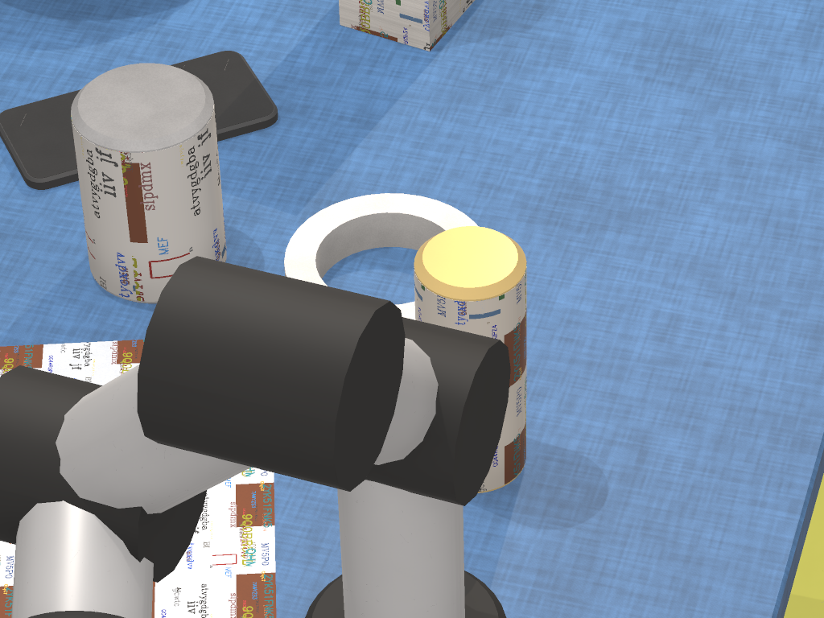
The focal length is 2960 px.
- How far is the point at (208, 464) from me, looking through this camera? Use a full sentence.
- The point at (208, 464) sits 111 centimeters from the camera.
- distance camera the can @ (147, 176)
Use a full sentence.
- From the viewpoint of this photo, the can @ (147, 176) is 151 centimeters away.
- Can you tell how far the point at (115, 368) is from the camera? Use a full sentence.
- Along the camera's viewing axis, the point at (115, 368) is 154 centimeters out.
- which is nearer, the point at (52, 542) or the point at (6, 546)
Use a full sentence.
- In the depth comparison of the point at (52, 542) and the point at (6, 546), the closer one is the point at (52, 542).
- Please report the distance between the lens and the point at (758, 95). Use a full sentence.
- In camera coordinates, the point at (758, 95) has a depth of 170 centimeters.
